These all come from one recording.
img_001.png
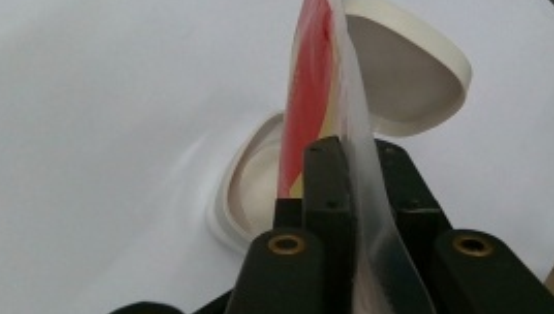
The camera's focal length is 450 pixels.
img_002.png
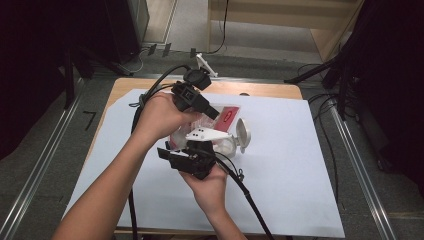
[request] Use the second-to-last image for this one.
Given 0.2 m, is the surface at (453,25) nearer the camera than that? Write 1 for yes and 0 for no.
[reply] 0
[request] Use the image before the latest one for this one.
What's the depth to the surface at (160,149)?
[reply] around 0.318 m
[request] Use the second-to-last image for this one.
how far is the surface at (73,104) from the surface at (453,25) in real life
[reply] around 0.311 m
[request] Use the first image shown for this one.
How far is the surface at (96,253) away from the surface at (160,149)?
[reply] around 0.079 m
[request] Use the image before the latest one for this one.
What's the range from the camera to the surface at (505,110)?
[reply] around 0.380 m
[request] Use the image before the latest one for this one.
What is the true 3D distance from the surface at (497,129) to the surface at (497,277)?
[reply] around 0.351 m
